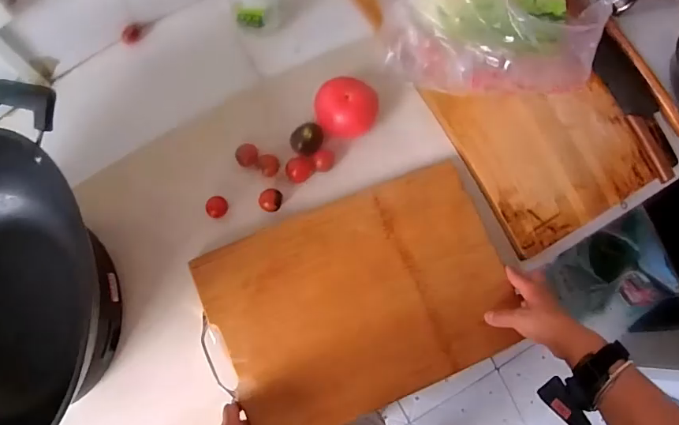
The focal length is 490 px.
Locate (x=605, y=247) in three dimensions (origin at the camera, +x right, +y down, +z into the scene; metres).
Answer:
(0.691, 0.064, 1.130)

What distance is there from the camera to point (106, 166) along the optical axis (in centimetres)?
63.9

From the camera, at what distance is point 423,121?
0.641 metres

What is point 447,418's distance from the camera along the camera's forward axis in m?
1.231

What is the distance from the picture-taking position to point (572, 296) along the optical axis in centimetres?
116.9

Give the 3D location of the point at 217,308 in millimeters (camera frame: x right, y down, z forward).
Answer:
(-145, 109, 552)

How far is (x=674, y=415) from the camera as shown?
0.320 metres

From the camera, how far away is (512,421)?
1.233 meters

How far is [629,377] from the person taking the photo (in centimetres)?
37.4

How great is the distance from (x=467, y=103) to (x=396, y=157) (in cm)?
13.2

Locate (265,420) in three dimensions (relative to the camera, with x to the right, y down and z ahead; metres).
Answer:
(-0.085, 0.229, 0.500)

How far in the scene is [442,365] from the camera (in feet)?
1.778

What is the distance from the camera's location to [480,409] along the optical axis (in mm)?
1235

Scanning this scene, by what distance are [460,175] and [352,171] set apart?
13.9 centimetres
